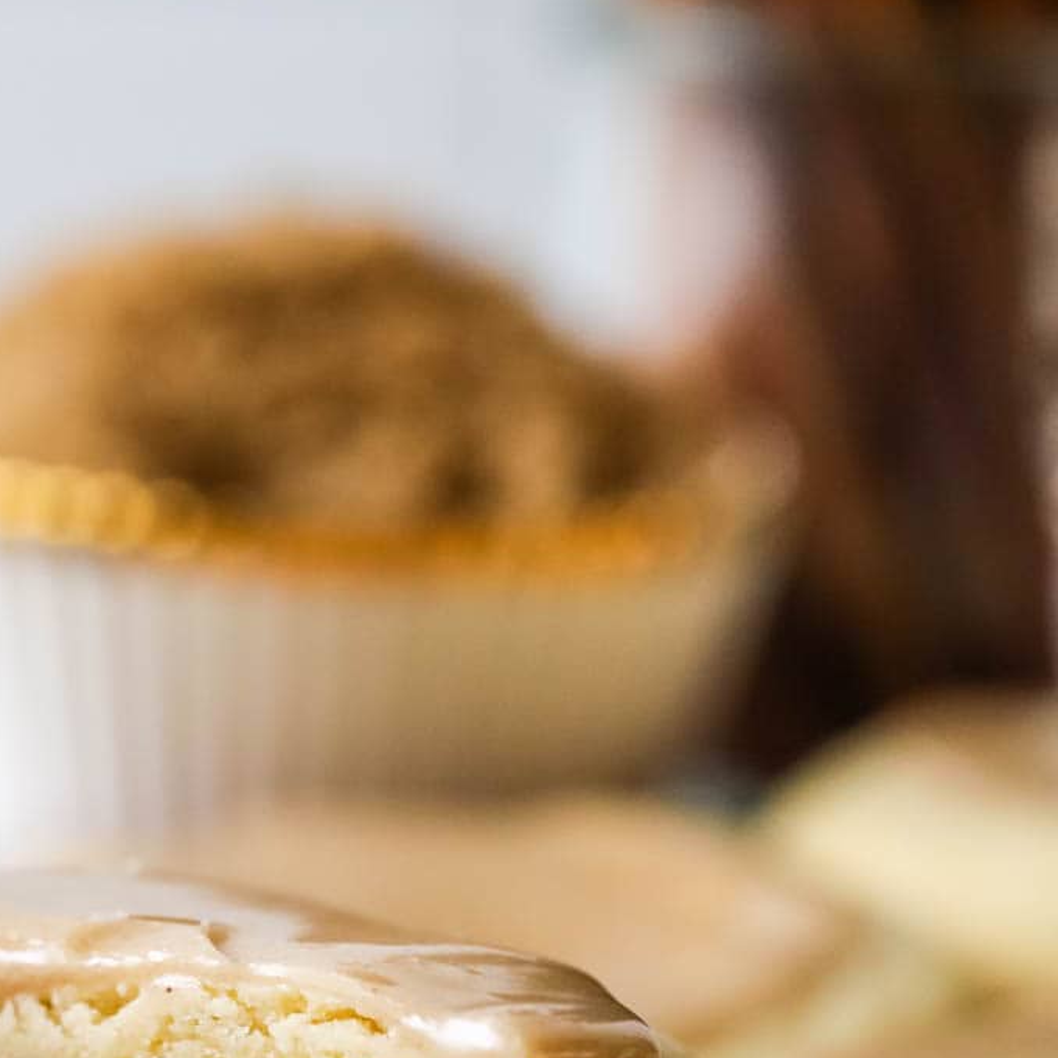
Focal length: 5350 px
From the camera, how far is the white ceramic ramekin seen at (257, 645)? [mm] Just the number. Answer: 513
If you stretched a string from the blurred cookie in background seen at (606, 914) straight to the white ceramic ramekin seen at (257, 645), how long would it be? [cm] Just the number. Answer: 7.6
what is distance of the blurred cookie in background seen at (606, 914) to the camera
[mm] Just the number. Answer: 449
